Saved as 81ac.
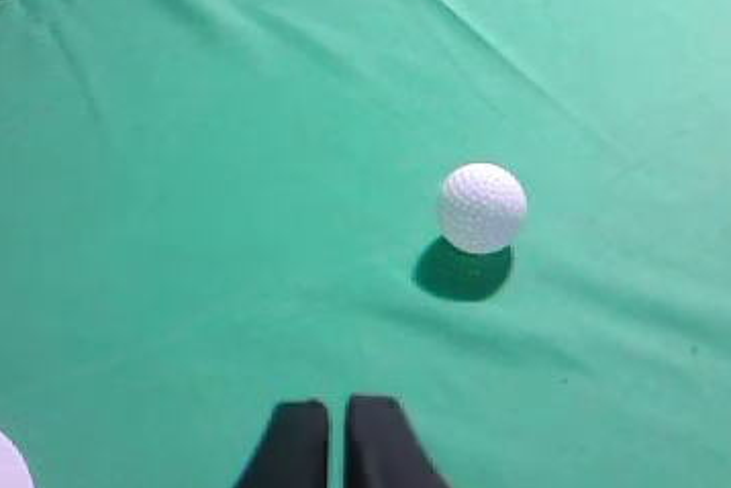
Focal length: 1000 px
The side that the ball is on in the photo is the right.
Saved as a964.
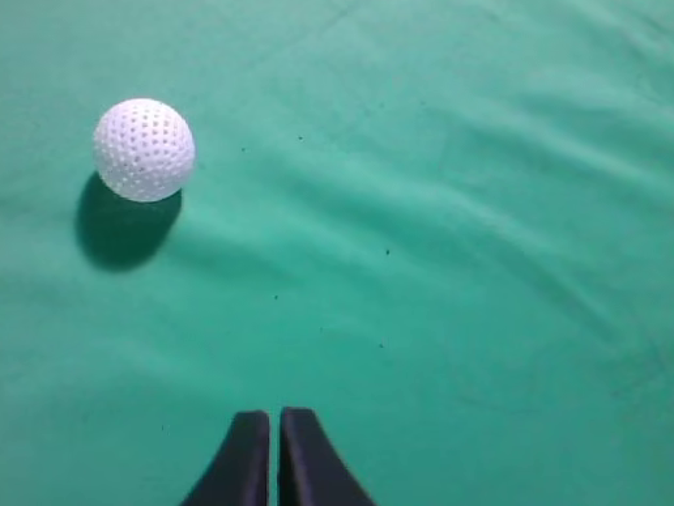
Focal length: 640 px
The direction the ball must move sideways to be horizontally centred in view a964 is right.
